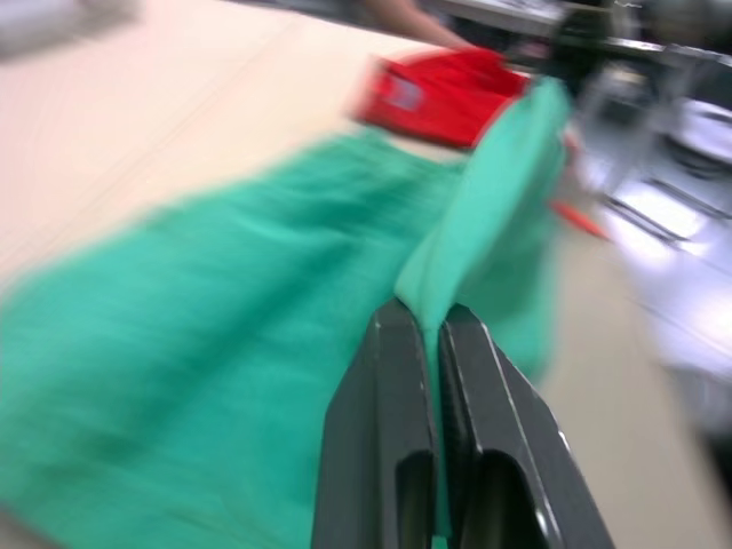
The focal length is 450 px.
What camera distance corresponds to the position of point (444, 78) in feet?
1.51

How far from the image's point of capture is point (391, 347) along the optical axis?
2.80 inches

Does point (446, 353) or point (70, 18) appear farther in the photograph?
point (70, 18)

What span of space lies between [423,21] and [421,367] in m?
0.89

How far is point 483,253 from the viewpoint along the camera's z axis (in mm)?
97

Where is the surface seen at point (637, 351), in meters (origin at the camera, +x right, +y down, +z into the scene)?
(0.172, 0.049, 0.283)

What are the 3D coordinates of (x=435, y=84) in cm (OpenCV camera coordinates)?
(6.9, -19.0, 44.9)

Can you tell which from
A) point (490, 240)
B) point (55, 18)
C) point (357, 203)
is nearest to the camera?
point (490, 240)

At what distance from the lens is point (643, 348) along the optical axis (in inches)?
11.28

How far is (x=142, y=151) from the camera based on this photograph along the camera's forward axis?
366 millimetres

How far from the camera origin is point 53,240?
0.28 meters

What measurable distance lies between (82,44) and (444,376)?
1.998ft

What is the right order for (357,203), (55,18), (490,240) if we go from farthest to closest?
(55,18) → (357,203) → (490,240)

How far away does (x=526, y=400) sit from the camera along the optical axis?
0.213 feet

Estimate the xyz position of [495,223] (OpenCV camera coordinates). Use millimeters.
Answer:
(30, -12, 103)

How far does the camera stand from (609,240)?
36.5 centimetres

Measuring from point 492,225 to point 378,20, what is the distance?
0.86 m

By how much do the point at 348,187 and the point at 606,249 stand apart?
0.22 meters

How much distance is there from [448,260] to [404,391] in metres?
0.04

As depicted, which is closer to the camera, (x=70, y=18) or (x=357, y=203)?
(x=357, y=203)

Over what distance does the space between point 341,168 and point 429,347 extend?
259 millimetres

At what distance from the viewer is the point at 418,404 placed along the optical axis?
0.06m

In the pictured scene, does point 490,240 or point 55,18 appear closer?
point 490,240
